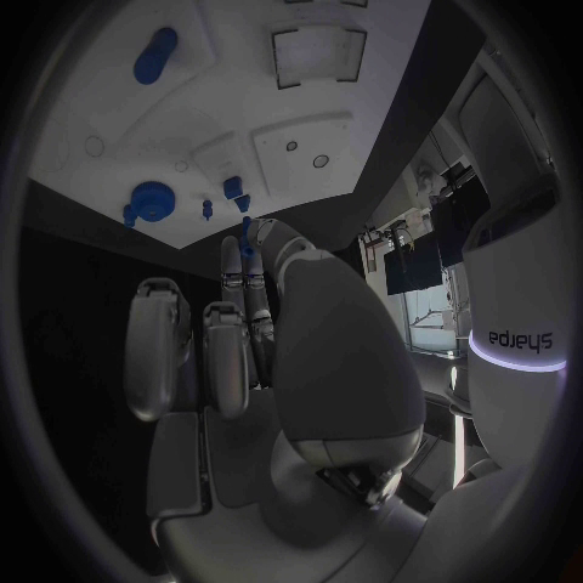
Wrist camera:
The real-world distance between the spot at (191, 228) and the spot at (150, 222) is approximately 76 millimeters.
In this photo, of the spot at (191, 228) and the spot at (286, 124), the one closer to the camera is the spot at (286, 124).
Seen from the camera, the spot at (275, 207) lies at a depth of 279 millimeters.
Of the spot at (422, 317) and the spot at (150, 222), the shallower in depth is the spot at (150, 222).
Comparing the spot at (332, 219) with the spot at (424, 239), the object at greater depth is the spot at (424, 239).
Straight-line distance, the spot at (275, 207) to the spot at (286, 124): 147 millimeters.
